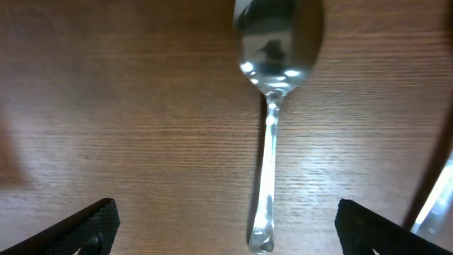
So if I just push forward from here, do I pass within 2 cm of the metal spoon near x=272, y=106? True or false?
=> false
